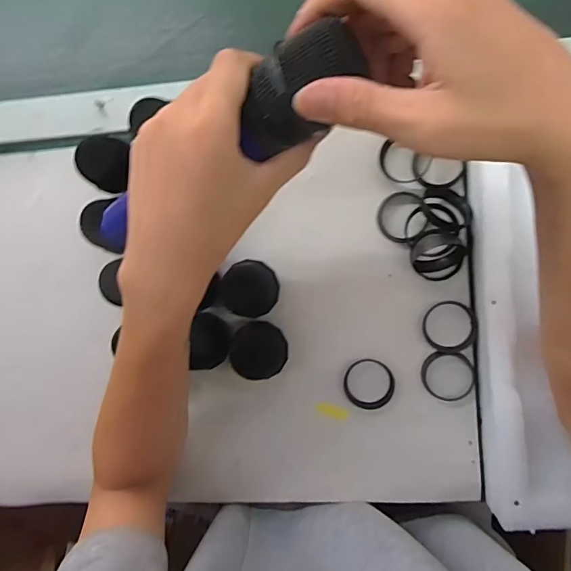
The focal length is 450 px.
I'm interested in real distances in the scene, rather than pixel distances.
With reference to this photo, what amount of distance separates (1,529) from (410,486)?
794 mm

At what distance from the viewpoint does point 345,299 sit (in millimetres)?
405

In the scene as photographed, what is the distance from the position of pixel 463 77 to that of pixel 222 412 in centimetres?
33.8

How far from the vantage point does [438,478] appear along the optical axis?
396 mm

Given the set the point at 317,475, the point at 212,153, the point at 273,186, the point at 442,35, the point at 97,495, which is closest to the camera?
the point at 442,35

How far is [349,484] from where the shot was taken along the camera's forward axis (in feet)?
1.338

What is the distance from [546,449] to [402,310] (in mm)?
154

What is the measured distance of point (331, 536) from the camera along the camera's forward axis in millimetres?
390

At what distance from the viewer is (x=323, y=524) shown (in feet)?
1.330

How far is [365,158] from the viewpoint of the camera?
38.5 cm

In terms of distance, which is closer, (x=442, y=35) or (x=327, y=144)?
(x=442, y=35)

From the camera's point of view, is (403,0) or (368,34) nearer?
(403,0)

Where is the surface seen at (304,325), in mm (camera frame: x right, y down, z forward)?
(17, 36, 407)

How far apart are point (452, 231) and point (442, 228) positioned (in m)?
0.011

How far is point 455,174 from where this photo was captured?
0.383 meters

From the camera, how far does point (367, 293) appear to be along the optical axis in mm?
402

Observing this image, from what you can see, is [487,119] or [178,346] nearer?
[487,119]

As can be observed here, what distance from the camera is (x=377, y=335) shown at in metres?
0.400

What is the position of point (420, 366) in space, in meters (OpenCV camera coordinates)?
(0.119, 0.071, 0.394)

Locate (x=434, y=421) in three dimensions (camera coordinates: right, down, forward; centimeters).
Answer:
(13.1, 11.9, 39.5)

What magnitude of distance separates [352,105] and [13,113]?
0.377 m

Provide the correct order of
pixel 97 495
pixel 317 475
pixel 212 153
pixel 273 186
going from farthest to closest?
pixel 317 475, pixel 97 495, pixel 273 186, pixel 212 153

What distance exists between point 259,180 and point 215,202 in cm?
3.2
